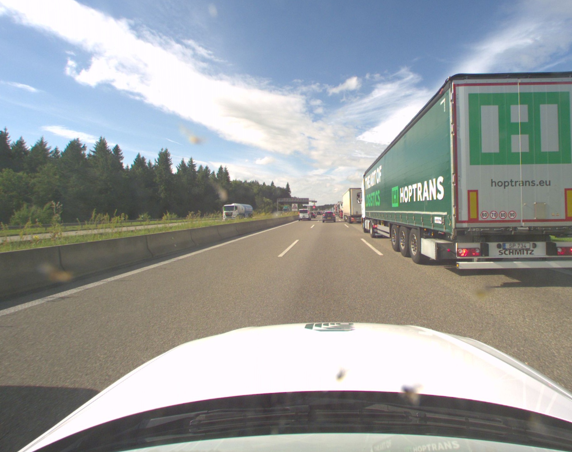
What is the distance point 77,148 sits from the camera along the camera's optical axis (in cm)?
8189

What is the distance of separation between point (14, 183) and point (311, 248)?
91323 mm

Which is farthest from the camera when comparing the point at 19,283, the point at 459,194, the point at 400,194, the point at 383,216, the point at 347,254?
the point at 383,216

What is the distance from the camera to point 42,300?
6.33m

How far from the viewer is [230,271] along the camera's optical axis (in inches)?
328

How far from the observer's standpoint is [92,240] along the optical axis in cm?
1006

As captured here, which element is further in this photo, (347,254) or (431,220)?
(347,254)

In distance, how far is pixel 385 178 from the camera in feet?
37.8

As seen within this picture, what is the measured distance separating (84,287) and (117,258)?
9.75 ft

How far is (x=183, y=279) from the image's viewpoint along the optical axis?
764 centimetres

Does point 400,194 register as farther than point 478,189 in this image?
Yes

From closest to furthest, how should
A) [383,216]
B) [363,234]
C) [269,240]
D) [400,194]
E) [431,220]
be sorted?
[431,220] < [400,194] < [383,216] < [269,240] < [363,234]

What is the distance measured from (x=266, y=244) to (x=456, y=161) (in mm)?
10731

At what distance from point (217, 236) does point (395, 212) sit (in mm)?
11210

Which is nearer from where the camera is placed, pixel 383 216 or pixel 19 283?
pixel 19 283

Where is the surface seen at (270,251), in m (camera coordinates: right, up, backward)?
(-0.51, -0.98, -12.10)

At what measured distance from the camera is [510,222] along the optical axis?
497cm

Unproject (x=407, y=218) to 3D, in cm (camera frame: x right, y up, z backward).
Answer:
(361, 21, -834)

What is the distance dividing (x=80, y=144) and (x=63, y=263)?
90.5m

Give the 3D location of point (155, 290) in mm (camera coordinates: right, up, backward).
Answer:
(-2582, -1276, -6580)

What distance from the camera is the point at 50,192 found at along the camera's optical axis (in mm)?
76818

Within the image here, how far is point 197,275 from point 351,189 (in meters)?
26.3

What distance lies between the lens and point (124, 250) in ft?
34.7
